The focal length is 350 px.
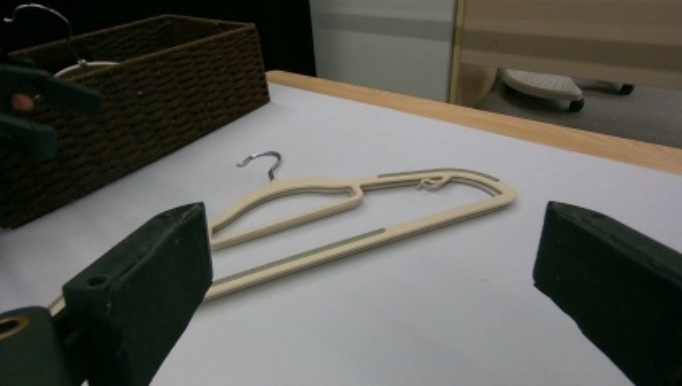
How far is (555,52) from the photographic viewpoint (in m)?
1.224

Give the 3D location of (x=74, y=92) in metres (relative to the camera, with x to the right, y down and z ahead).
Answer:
(-0.227, -0.086, 0.296)

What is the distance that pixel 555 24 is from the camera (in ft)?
3.876

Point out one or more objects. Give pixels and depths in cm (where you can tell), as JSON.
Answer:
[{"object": "basket", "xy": [161, 73], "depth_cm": 42.6}, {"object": "hanger", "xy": [290, 188]}]

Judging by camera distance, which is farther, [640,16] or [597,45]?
[597,45]

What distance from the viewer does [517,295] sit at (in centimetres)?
25.0

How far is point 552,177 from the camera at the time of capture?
0.350 metres

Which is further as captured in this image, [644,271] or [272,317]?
[272,317]

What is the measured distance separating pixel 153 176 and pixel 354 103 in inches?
11.78

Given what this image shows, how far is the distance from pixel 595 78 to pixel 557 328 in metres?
1.305

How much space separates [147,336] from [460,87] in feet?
5.417

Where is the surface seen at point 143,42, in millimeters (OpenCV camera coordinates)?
(-354, -270, 625)

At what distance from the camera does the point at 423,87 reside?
1.566 m

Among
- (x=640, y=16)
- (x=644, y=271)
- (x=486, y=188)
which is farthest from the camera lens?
(x=640, y=16)

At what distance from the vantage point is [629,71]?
112.5 centimetres

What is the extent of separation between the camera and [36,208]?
14.69 inches

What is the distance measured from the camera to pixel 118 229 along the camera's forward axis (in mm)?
353

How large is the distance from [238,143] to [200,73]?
10.6 centimetres
